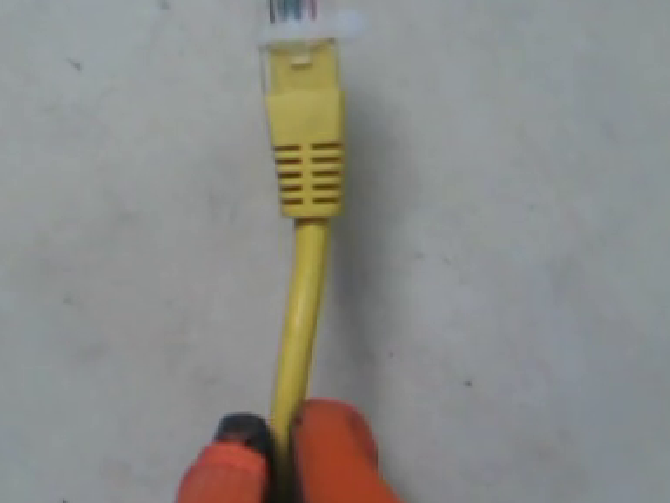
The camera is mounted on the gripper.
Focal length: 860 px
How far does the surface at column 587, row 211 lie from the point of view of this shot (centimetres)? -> Roughly 15.5 cm from the viewpoint.
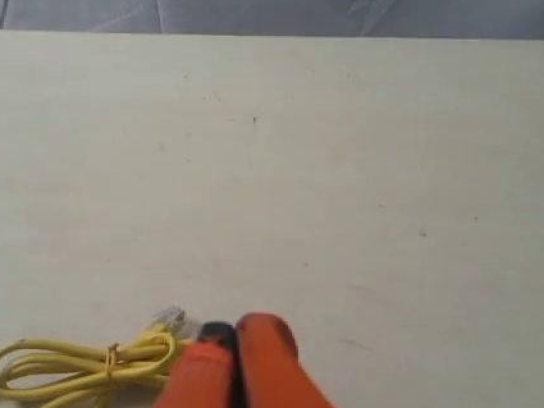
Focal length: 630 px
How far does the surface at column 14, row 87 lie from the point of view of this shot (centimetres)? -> Roughly 60.1 cm from the viewpoint.
